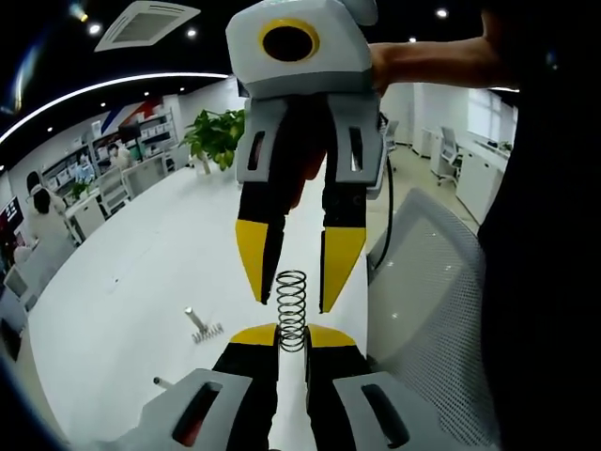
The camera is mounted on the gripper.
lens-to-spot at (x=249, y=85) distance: 3.6 inches
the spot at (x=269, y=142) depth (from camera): 4.2 inches
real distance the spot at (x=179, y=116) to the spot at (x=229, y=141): 277.2 inches
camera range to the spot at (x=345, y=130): 3.8 inches
